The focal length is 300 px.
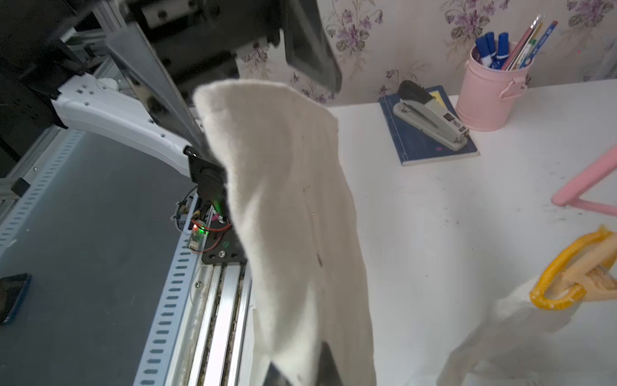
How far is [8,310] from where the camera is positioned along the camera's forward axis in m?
0.428

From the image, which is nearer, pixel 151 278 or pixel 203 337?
pixel 203 337

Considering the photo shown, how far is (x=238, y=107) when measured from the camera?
7.0 cm

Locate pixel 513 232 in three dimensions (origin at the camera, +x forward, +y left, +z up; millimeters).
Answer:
(444, -292, -52)

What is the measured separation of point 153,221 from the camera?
20.31 inches

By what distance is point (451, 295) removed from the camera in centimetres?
39.9

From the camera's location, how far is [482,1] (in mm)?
576

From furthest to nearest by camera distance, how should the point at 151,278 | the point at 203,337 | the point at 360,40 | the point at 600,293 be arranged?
the point at 360,40
the point at 151,278
the point at 203,337
the point at 600,293

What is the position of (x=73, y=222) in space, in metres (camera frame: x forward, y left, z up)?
(0.532, 0.427, -0.049)

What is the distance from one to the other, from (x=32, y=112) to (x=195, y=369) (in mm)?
354

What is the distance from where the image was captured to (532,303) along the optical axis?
19.7 centimetres

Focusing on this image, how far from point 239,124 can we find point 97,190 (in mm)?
643

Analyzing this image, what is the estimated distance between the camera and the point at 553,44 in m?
0.634

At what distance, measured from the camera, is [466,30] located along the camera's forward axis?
0.615 metres

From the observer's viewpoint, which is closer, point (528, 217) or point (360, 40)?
point (528, 217)

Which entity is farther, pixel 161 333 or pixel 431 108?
pixel 431 108

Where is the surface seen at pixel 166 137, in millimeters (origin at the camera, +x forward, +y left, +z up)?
(387, 187, 68)

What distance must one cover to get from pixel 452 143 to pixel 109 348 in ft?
1.963

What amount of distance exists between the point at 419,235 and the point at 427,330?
127 mm

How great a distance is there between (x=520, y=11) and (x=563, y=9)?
77 millimetres

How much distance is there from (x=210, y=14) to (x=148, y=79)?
0.192ft

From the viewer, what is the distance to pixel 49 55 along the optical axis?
348 mm

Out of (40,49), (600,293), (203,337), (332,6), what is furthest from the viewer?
(332,6)
